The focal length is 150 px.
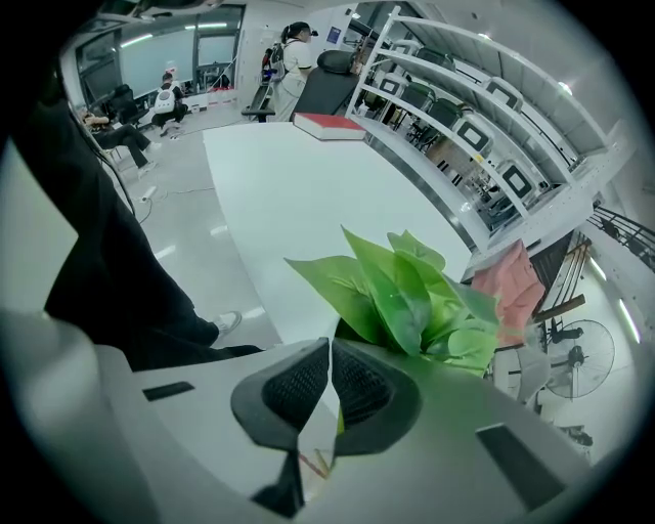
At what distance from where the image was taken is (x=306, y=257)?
0.238 metres

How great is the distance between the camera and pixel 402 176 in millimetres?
512

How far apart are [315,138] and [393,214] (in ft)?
1.275

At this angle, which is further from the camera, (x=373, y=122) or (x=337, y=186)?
(x=373, y=122)

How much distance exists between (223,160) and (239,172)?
7.6cm

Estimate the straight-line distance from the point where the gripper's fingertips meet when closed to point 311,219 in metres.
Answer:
0.217

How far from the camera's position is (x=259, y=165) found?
0.310m

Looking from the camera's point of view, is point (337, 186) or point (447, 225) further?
point (447, 225)

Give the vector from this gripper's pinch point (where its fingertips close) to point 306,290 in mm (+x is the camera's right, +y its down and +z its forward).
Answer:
(-25, -15, 107)

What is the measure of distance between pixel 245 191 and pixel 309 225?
0.146m

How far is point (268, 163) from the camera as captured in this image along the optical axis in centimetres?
32.2

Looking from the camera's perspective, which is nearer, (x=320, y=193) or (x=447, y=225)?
(x=320, y=193)

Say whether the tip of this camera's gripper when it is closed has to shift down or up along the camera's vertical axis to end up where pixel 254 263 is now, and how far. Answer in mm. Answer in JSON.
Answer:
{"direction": "up", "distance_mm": 52}

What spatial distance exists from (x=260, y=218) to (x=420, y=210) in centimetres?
44.8

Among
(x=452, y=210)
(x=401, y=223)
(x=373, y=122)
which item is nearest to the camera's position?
(x=401, y=223)

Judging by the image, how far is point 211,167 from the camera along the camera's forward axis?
26.7 centimetres

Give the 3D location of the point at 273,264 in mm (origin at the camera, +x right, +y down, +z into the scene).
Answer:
(-81, 3, 217)

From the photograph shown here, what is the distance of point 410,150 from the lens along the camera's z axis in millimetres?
1359

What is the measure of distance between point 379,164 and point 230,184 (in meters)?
0.493

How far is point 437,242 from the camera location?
0.379 m

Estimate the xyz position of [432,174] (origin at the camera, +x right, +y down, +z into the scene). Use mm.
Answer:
(996, -856, 1213)

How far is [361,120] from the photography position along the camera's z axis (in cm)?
138.6

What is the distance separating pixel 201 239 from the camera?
100.8cm

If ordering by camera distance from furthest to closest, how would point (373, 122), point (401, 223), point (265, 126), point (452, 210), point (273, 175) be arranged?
point (373, 122), point (452, 210), point (265, 126), point (401, 223), point (273, 175)

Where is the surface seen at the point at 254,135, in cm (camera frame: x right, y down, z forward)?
(-23.4, -39.7, 37.3)

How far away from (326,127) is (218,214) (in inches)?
46.34

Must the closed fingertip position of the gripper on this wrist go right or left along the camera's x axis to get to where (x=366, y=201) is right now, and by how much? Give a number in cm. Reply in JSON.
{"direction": "right", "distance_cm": 9.8}
